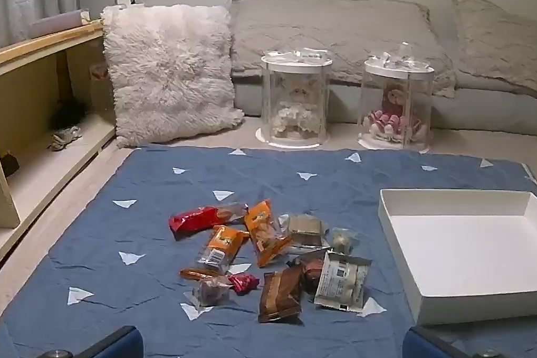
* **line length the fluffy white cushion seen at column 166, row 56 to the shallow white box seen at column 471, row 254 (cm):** 78
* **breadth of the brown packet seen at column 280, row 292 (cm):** 5
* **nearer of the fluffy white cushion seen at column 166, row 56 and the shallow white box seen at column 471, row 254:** shallow white box
